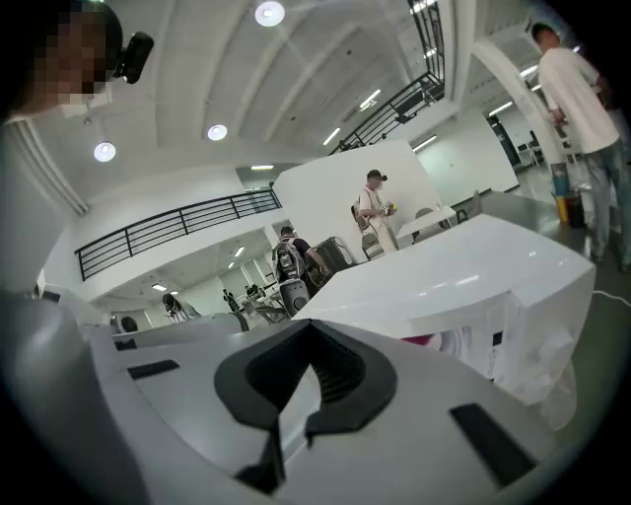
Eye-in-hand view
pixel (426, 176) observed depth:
2.03 metres
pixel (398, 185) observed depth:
2.29 metres
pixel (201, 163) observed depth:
3.03 metres
